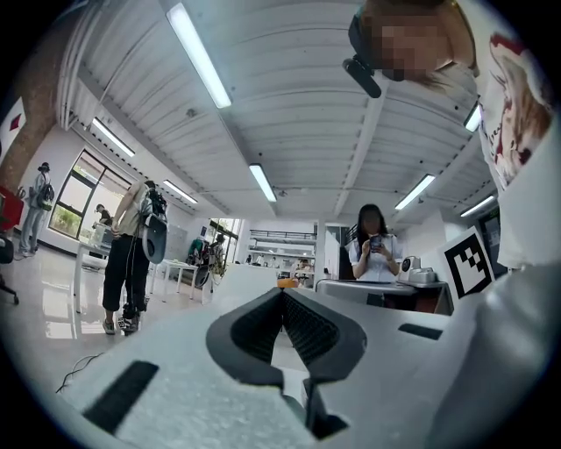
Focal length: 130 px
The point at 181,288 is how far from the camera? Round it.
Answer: Approx. 296 cm.
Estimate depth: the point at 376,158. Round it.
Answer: Approx. 192 cm.
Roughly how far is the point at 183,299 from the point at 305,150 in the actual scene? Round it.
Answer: Approx. 393 cm.
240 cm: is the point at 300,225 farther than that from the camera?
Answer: Yes.
